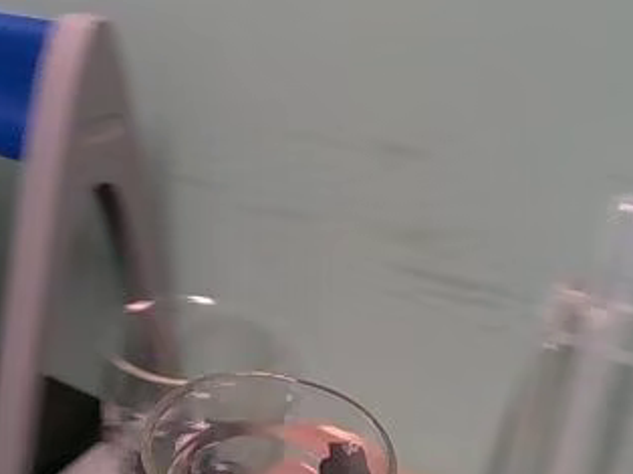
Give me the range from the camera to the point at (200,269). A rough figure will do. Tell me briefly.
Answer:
Looking through the camera, the point at (200,269) is about 47 centimetres away.
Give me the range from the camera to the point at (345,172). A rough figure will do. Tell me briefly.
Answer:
Looking through the camera, the point at (345,172) is about 41 centimetres away.
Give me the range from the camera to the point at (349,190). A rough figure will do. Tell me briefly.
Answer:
Looking through the camera, the point at (349,190) is about 42 centimetres away.
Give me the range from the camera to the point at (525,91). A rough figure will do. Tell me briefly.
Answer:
Looking through the camera, the point at (525,91) is about 36 centimetres away.
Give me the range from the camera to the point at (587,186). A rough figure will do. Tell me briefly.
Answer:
Looking through the camera, the point at (587,186) is about 36 centimetres away.
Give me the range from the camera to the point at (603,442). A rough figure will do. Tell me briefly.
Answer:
Looking through the camera, the point at (603,442) is about 39 centimetres away.
